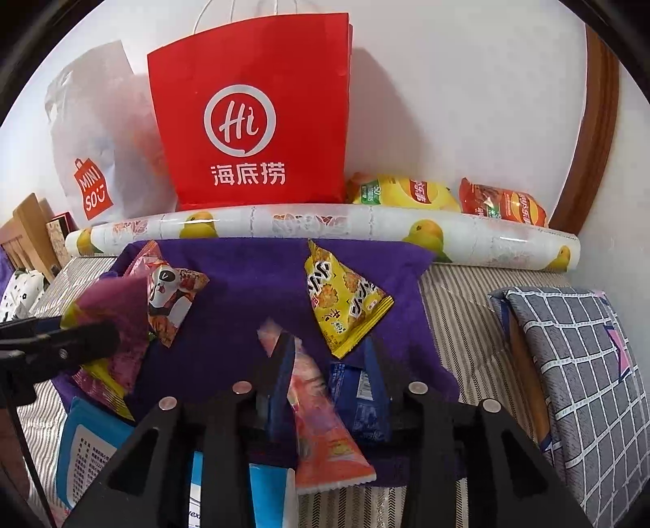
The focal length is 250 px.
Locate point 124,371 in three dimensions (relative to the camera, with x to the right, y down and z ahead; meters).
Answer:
(-0.120, 0.054, 0.102)

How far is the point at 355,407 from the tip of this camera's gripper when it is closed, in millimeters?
49

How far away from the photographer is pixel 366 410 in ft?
0.460

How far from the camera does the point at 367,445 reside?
129 millimetres

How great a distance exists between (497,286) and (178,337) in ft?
1.142

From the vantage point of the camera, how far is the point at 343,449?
100 mm

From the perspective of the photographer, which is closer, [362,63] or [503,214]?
[362,63]

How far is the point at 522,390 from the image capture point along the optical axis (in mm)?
158

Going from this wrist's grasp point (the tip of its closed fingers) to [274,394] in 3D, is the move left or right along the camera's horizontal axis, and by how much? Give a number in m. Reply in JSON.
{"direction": "left", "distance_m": 0.020}

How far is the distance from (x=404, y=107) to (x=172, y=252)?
366mm

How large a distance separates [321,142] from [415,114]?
17.7 centimetres

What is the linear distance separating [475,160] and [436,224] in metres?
0.204

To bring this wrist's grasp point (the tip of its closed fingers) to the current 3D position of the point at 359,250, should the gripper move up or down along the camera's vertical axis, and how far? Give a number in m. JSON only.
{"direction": "up", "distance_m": 0.063}

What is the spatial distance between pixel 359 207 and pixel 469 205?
19.8 cm

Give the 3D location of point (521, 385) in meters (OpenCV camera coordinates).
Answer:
(0.171, 0.097, 0.162)

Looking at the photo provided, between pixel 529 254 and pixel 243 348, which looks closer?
pixel 243 348

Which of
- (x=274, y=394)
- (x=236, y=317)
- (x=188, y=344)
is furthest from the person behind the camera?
(x=236, y=317)

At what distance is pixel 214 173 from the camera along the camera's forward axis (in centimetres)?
26.1

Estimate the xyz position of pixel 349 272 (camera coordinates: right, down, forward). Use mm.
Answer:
(15, -4, 196)

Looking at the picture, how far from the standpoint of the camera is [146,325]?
0.114 m

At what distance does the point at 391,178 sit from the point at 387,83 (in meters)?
0.144

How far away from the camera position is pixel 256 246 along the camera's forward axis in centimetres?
25.2

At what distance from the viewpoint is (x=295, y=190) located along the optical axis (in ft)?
0.898

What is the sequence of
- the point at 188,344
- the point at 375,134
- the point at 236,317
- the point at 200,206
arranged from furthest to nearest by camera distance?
the point at 375,134 > the point at 200,206 > the point at 236,317 > the point at 188,344

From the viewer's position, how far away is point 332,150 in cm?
24.2

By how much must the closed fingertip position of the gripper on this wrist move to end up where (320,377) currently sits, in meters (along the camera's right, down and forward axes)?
(-0.007, 0.025, 0.017)
